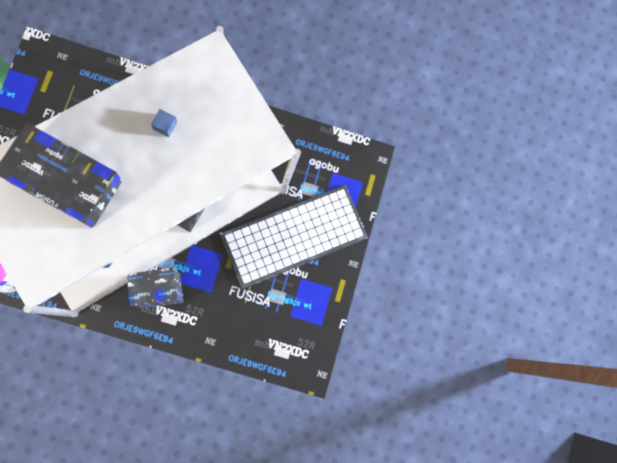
Please tell me whether the box at column 59, row 175 or the keyboard at column 293, row 236 is farther from the camera. the keyboard
Please tell me whether the surface at column 376, row 238 or the cube at column 163, row 123 is farther from the camera. the surface at column 376, row 238
Please tell me whether the surface at column 126, row 271 or the surface at column 156, row 72 is farther from the camera. the surface at column 126, row 271
Please tell me whether the surface at column 21, row 373 or the surface at column 341, row 213 is farther from the camera. the surface at column 21, row 373
